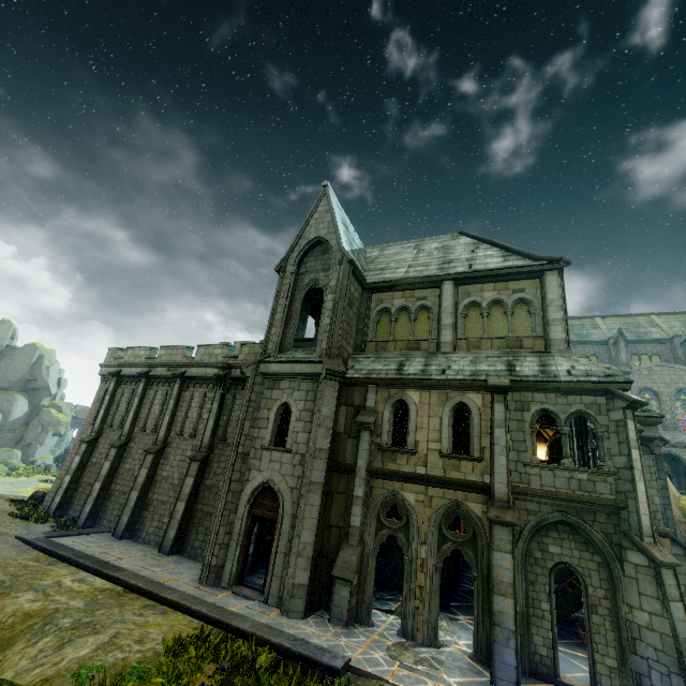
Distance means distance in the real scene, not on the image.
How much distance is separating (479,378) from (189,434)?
15.6 metres

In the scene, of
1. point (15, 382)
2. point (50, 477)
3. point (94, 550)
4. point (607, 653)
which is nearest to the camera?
point (607, 653)

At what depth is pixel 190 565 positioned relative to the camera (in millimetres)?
14906

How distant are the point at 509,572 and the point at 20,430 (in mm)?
69211

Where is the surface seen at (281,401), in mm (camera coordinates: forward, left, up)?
(14969, 2690, -2549)

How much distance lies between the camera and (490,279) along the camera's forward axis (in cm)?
1551

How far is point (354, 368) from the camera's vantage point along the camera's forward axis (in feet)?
51.1

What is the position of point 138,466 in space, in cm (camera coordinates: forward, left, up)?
(1972, 1174, -712)

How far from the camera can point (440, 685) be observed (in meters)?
8.55

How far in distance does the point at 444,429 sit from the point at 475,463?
1523 mm

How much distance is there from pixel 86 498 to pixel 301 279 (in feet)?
56.8

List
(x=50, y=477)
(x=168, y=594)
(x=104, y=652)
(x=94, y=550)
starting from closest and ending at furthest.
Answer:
(x=104, y=652) → (x=168, y=594) → (x=94, y=550) → (x=50, y=477)

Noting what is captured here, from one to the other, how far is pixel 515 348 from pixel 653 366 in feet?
114

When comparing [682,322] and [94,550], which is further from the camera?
[682,322]

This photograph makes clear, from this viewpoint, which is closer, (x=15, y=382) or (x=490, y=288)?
(x=490, y=288)

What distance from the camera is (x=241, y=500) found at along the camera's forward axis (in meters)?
13.9

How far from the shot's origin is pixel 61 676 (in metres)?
6.96

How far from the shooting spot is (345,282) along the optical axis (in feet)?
53.0

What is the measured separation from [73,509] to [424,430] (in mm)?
21342

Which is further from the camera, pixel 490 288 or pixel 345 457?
pixel 490 288

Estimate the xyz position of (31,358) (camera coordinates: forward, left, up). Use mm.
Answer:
(55312, 50213, -2506)

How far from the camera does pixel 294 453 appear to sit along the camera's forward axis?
1380 cm

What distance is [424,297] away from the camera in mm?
16719
